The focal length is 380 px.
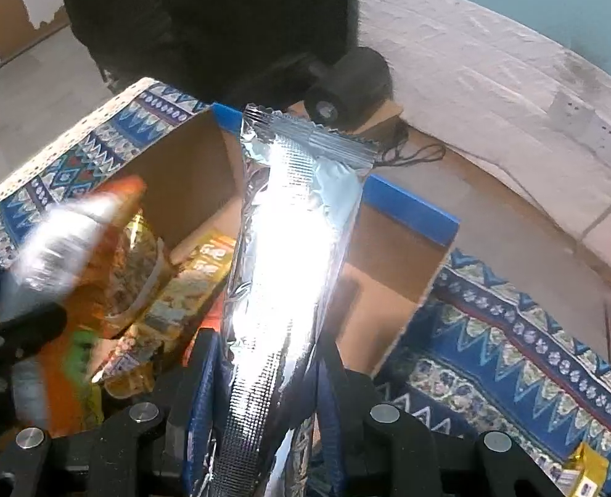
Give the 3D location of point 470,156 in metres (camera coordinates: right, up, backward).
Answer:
(0.410, 0.223, -0.856)

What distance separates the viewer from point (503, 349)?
0.267 m

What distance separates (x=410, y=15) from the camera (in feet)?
2.316

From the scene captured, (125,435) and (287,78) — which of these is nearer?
(125,435)

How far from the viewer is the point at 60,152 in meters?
0.428

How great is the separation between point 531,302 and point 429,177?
64.7cm

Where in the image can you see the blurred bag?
[66, 243]

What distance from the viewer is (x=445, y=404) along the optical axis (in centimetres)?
24.6

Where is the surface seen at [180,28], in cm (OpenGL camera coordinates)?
(-20.2, 37.3, -53.8)

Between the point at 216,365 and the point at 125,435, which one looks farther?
the point at 216,365

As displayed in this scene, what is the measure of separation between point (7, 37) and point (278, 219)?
2.545 meters

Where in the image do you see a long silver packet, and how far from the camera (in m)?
(288, 280), 0.108 m

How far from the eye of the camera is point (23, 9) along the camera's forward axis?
1443 millimetres

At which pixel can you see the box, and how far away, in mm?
(411, 206), 230 mm

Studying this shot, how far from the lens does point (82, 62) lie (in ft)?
4.490

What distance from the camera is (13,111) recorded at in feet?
3.985

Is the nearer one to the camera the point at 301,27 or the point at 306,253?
the point at 306,253

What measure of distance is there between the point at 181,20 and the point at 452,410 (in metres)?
0.651

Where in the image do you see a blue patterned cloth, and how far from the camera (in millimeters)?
[528, 373], 260 millimeters

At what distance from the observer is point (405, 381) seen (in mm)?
264

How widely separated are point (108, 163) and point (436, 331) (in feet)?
1.368
